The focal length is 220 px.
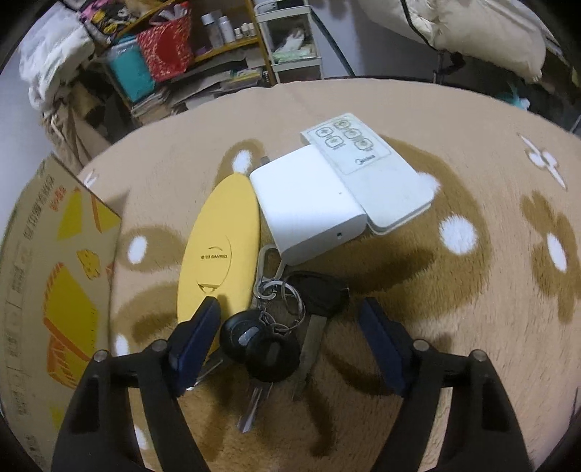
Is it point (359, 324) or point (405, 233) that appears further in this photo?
point (405, 233)

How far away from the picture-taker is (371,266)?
0.405 ft

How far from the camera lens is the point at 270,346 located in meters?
0.109

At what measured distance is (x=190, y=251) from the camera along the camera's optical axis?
0.480ft

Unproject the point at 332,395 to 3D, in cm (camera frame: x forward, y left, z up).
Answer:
(9.6, -2.2, -8.0)

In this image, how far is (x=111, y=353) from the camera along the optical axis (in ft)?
0.404

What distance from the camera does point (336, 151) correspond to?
147 mm

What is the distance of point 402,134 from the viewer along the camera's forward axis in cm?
16.4

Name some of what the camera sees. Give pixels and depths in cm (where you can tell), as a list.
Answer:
- white adapter (309, 208): 12.0 cm
- yellow oval case (221, 250): 14.0 cm
- white remote (367, 170): 13.5 cm
- white cart (290, 39)

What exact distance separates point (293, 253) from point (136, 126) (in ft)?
3.862

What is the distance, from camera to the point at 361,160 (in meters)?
0.140

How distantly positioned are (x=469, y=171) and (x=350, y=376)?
6.90 inches

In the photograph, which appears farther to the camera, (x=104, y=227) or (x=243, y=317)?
(x=104, y=227)

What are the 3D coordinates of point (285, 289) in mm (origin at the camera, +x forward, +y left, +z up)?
(125, 2, -27)

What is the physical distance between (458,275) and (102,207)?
288mm

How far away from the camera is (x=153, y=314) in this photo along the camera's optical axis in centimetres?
13.3

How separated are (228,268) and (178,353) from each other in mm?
72

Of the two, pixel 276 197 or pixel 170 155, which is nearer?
pixel 276 197
